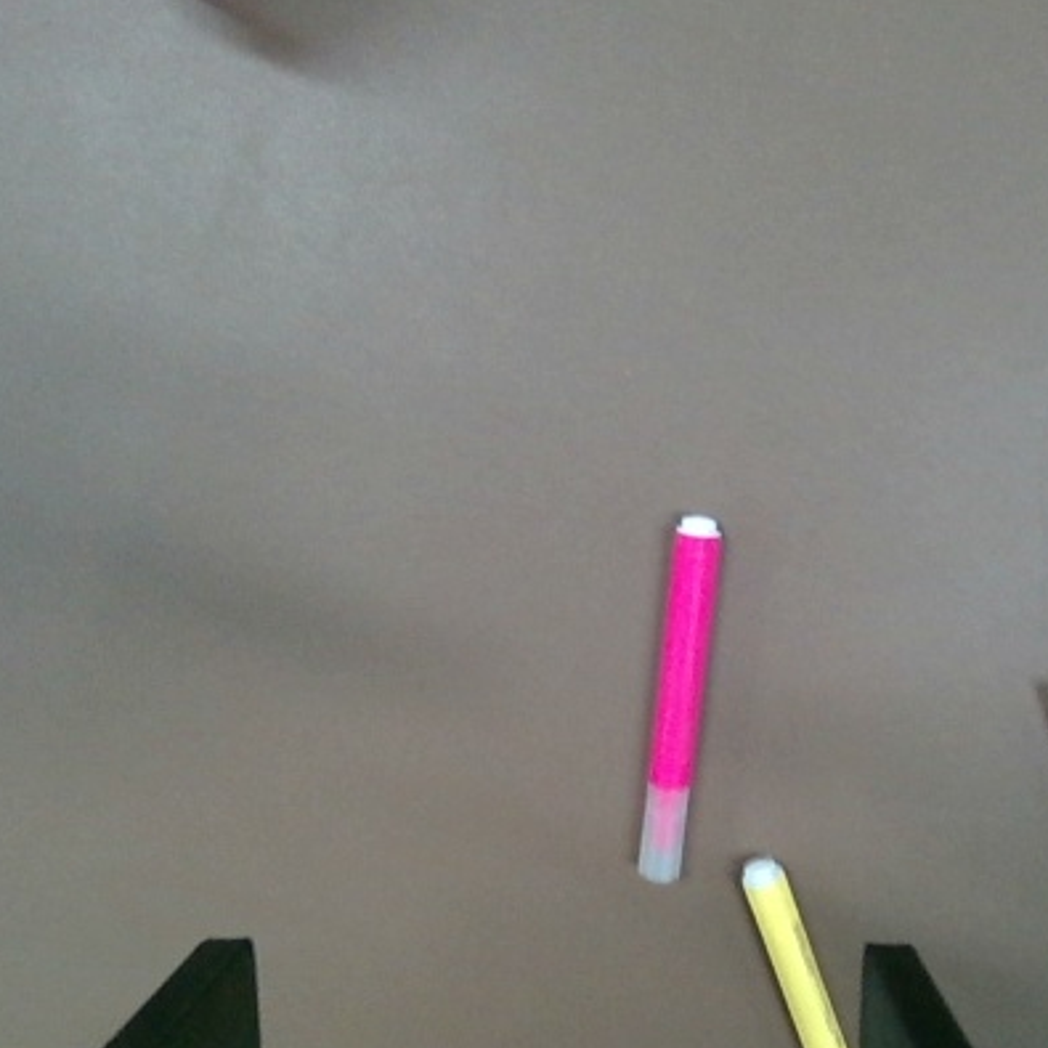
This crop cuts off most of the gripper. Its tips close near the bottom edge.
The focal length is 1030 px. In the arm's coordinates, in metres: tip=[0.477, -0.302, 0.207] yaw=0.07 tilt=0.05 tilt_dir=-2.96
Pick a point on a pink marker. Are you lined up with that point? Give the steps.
Pink marker: pixel (683, 688)
Where the gripper would land: (629, 731)
Gap right in the image ≈ 0.020 m
Gap up in the image ≈ 0.018 m
Image right, in the arm's axes = (cos(yaw), sin(yaw)) = (cos(0.07), sin(0.07)) = (0.998, 0.070)
Image up, in the arm's axes = (-sin(yaw), cos(yaw)) = (-0.070, 0.998)
Move = gap right · image right + gap up · image up = 0.020 · (0.998, 0.070) + 0.018 · (-0.070, 0.998) = (0.019, 0.019) m
Goal = tip + move = (0.477, -0.302) + (0.019, 0.019) = (0.496, -0.283) m
Distance to move = √(0.019² + 0.019²) = 0.027 m
Lined up (within 0.02 m)? 0.027 ≥ 0.02, so no
